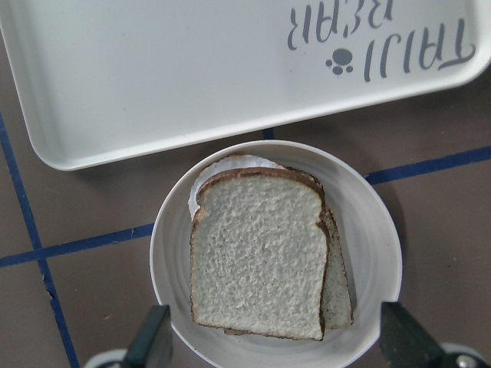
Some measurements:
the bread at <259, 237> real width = 10.1 cm.
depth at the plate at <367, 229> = 27.8 cm.
